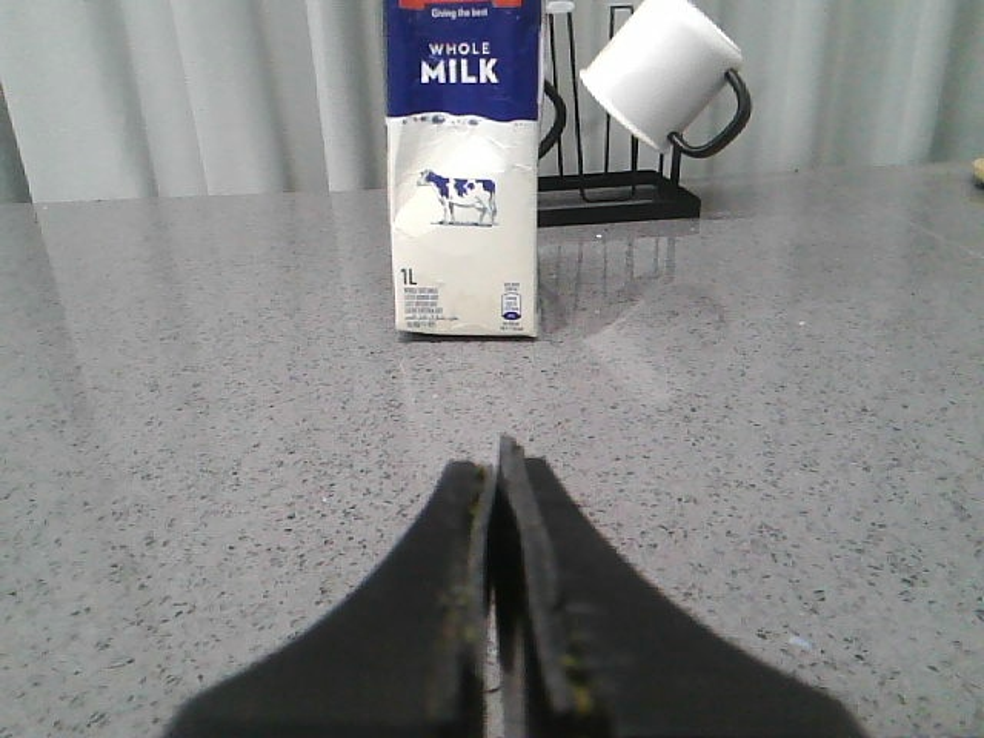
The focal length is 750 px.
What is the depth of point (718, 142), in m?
0.551
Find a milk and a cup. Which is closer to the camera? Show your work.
Milk: pixel (463, 60), depth ≈ 34.1 cm
Cup: pixel (668, 60), depth ≈ 53.1 cm
Comparison: 34.1 < 53.1
Closer: milk
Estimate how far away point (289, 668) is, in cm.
6.3
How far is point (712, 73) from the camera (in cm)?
53.6
